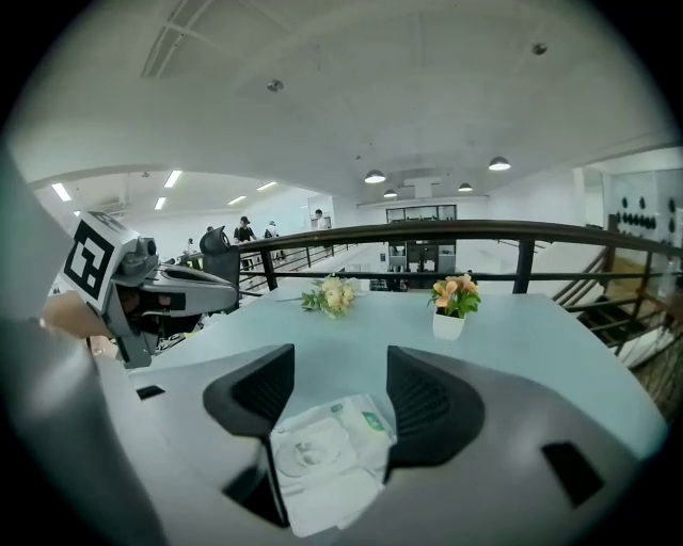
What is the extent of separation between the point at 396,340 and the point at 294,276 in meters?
0.75

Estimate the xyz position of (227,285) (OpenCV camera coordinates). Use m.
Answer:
(-0.133, 0.018, 0.163)

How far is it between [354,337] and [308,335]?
12.0cm

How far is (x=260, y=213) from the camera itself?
207.74 inches

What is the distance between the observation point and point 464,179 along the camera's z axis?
451.2 centimetres

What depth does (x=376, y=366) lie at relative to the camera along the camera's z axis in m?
0.28

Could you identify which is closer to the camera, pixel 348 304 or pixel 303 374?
pixel 303 374

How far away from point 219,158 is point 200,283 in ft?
9.54

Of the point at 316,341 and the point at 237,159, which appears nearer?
the point at 316,341

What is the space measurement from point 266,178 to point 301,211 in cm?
250.5

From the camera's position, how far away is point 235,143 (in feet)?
6.07

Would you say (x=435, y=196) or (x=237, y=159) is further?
(x=435, y=196)

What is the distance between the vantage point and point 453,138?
296.8 cm

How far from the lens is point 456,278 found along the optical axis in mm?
308

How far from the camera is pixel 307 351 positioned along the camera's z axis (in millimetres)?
340

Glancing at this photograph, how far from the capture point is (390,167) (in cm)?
481.9

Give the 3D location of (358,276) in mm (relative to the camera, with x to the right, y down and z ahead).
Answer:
(71, 32, 771)

